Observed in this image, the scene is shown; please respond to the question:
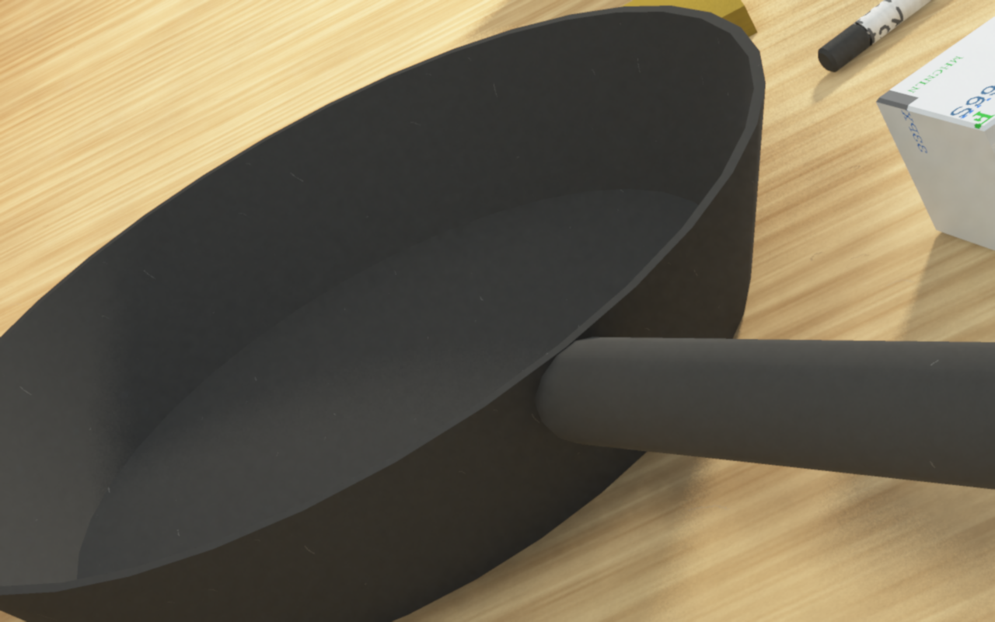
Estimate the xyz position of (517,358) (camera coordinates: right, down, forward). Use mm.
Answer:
(5, 12, 588)

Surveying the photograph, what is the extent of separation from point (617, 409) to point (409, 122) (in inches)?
9.85

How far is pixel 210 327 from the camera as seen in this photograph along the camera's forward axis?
68.0cm

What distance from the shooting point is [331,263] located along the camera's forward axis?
2.255ft

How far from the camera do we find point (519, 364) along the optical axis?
1.917 feet

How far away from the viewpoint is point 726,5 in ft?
2.330

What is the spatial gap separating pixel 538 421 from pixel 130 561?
151 millimetres

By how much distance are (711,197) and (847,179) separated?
0.094m

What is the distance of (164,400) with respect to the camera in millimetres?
667

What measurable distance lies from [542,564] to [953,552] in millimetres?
101

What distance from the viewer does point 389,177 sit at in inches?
27.01

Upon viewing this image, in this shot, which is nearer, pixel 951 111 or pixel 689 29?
pixel 951 111

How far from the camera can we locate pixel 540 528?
1.684 feet

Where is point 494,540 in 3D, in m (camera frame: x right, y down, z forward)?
(-0.001, 0.049, 0.508)

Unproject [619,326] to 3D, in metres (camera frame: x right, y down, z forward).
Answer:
(0.025, 0.003, 0.493)

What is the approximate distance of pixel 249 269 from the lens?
686 millimetres

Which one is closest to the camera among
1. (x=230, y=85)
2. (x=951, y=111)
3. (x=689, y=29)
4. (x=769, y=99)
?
(x=951, y=111)

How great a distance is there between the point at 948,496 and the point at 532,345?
0.518 ft

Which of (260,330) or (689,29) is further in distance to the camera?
(260,330)

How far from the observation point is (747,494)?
490 mm

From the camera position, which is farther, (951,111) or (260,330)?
(260,330)

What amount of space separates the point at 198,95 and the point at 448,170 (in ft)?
0.928

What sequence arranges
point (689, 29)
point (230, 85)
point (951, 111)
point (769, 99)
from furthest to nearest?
point (230, 85), point (769, 99), point (689, 29), point (951, 111)
